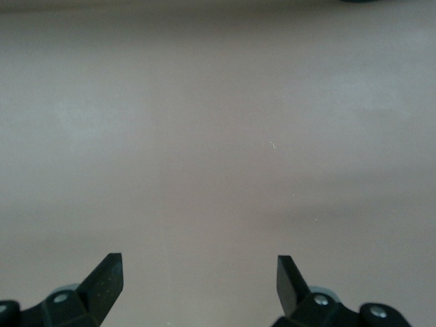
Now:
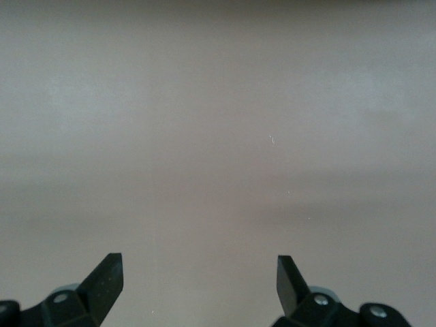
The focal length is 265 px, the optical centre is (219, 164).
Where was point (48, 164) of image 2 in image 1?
[60, 184]
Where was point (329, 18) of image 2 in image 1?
[318, 26]
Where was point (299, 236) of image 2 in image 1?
[307, 237]
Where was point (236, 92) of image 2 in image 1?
[235, 102]
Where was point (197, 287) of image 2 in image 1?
[211, 295]
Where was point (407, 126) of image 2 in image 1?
[403, 122]
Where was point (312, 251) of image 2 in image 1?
[321, 251]
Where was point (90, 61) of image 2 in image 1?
[95, 84]
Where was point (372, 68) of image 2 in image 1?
[364, 69]
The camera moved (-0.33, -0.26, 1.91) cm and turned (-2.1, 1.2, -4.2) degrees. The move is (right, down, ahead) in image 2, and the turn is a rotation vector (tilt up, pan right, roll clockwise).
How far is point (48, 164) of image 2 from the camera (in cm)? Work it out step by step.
In image 1: (60, 184)
Lens distortion: small
Without the rotation = (60, 184) rotated by (2.1, -1.2, 4.2) degrees = (52, 162)
Disparity in x = 52 − 48 = 4 px, too small to triangulate
Estimated depth ≈ 56.1 cm
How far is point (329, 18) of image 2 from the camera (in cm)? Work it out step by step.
In image 1: (318, 26)
Lens distortion: small
Without the rotation = (318, 26) rotated by (2.1, -1.2, 4.2) degrees = (324, 22)
Disparity in x = 324 − 329 = -5 px, too small to triangulate
Estimated depth ≈ 53.6 cm
